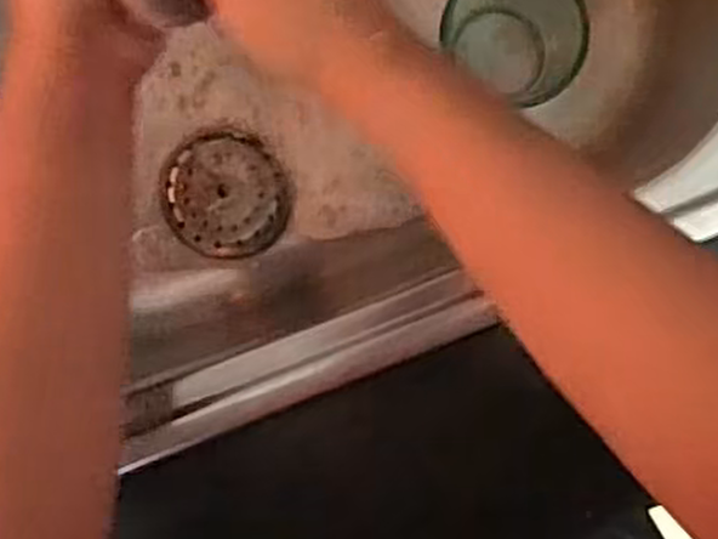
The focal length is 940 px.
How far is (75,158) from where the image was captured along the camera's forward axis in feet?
1.272

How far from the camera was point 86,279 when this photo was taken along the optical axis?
0.383m

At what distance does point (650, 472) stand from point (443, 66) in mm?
173

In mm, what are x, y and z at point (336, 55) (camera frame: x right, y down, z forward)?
(-8, -79, 350)

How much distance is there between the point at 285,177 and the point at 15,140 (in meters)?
0.196

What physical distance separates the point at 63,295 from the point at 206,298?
0.615ft

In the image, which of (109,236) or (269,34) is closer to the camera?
(269,34)

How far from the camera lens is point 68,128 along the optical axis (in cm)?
38.7

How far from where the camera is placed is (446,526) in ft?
1.992

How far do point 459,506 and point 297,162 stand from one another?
24.3 cm

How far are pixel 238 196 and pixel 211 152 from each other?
1.16 inches

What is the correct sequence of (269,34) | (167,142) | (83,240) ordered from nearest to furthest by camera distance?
(269,34), (83,240), (167,142)

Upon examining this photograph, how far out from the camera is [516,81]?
1.802 ft

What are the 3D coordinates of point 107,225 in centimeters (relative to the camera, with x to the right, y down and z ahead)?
(-10.3, -1.8, 39.4)

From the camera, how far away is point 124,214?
407mm

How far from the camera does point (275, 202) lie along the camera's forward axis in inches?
22.01

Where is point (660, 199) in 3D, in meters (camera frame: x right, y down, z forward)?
(0.136, -0.031, 0.420)

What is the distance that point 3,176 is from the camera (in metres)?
0.385

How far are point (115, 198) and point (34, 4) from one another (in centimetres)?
9.2

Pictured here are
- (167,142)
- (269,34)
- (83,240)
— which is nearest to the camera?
(269,34)

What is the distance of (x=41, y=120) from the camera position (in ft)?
1.272

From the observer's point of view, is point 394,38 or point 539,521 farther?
point 539,521

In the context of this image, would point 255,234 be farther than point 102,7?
Yes
